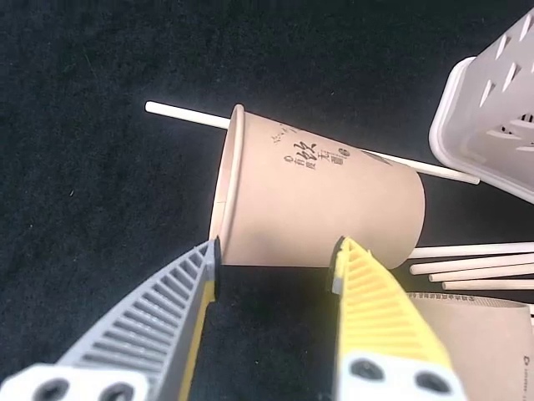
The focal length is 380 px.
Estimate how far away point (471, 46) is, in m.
0.238
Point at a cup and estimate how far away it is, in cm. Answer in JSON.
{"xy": [320, 201], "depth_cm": 15.2}
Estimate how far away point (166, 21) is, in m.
0.237
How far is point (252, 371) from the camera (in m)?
0.201
